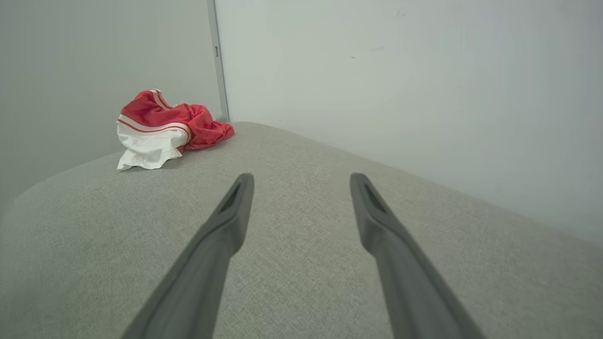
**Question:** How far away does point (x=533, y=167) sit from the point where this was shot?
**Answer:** 17.1 inches.

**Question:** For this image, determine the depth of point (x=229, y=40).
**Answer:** 35.4 inches.

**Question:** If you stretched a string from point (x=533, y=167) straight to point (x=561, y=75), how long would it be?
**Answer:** 6.4 inches.

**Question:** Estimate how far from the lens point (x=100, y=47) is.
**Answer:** 26.9 inches.

